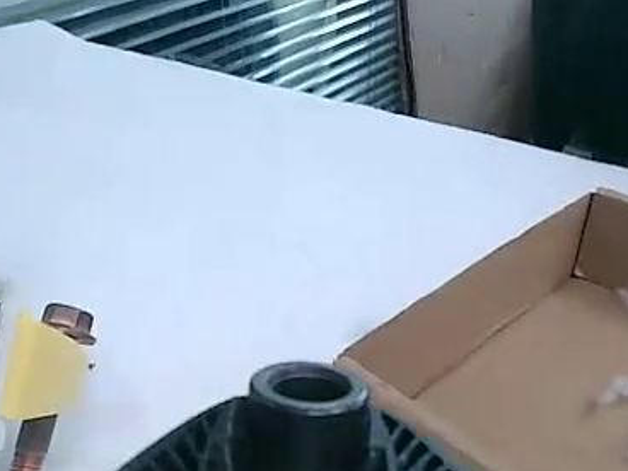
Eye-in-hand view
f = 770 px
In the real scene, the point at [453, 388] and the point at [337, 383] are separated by 158 mm, point to point.
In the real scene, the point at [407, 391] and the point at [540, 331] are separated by 66 mm, point to point.
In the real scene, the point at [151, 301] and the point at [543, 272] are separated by 164 mm, point to point.
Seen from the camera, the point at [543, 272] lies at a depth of 315 mm.
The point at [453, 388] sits 272 mm from the camera.
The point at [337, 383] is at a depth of 124 mm.
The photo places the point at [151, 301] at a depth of 324 mm.
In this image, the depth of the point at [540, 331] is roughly 297 mm.
